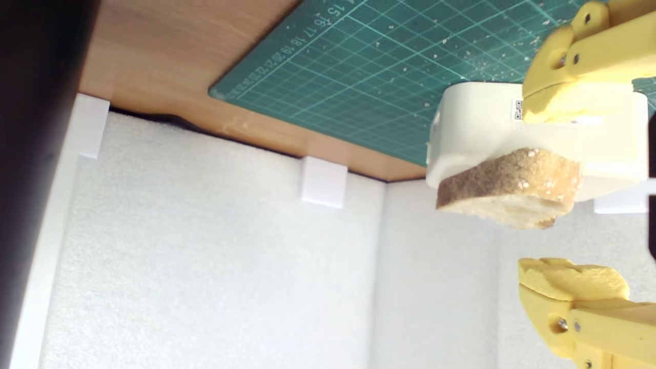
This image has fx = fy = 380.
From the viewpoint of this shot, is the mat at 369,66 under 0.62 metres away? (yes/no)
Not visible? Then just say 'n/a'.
yes

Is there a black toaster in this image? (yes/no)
no

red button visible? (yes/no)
no

